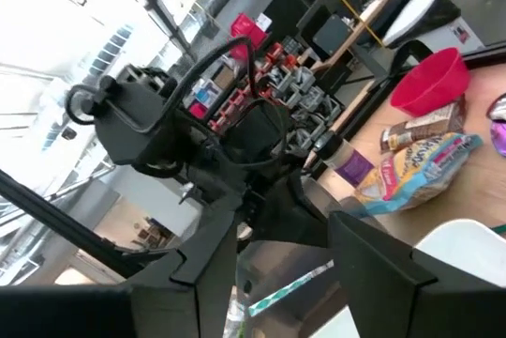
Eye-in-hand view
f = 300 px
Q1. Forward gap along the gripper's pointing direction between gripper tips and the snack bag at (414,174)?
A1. 19.5 centimeters

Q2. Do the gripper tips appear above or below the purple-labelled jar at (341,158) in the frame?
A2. Below

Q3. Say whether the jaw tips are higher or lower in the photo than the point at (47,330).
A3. Higher

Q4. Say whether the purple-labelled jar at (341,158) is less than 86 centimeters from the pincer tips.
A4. Yes

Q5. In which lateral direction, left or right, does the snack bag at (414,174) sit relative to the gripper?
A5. Right

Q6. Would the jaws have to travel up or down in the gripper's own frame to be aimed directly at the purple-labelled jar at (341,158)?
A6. Down

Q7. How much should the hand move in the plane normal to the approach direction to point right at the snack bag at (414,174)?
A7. Right by 15.6 centimeters, then down by 5.7 centimeters

